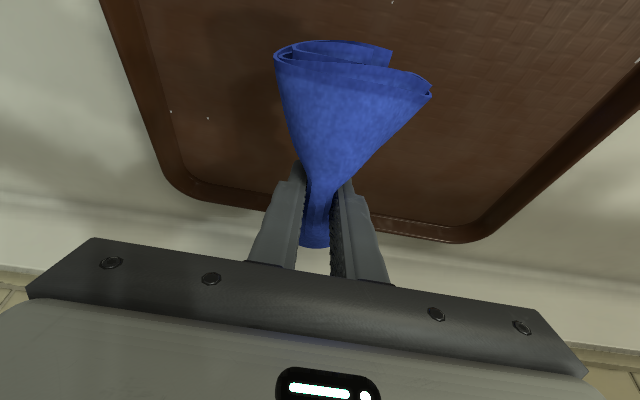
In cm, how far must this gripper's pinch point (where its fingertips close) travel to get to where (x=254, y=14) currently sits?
13.0

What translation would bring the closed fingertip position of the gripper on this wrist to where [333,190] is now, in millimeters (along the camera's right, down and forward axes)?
(8, 10, -53)

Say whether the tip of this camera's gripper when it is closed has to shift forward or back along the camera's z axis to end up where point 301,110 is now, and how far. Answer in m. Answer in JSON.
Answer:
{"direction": "back", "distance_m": 0.064}

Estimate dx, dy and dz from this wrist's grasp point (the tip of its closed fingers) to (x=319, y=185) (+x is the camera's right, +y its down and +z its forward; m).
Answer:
(0.000, 0.008, -0.056)

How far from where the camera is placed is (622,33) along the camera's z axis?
197 mm

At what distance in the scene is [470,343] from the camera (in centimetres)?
6.8

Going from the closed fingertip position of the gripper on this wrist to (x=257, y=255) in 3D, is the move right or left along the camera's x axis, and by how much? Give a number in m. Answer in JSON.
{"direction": "left", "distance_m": 0.021}

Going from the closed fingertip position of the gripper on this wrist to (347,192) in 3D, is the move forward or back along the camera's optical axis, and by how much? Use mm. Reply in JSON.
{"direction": "back", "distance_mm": 46}

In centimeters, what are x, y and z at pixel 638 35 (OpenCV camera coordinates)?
(22.2, -11.5, 19.7)

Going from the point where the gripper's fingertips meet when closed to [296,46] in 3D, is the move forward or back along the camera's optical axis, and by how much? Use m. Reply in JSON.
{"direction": "back", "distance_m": 0.068}

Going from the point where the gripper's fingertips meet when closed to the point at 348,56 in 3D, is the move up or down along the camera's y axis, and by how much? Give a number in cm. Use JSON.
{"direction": "up", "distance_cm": 5.4}

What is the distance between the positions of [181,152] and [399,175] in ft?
0.814

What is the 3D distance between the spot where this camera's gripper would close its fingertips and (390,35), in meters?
0.120

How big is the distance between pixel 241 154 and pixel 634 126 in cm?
37.3

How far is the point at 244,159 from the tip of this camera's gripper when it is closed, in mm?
144

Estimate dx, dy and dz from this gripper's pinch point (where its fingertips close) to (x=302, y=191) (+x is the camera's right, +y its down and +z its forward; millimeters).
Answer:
(-9, 11, -54)

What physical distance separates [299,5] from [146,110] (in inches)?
6.66

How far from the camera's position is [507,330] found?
74mm

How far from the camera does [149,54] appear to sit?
0.237 m

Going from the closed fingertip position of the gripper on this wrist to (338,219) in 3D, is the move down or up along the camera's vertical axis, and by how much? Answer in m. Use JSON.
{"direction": "down", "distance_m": 0.025}
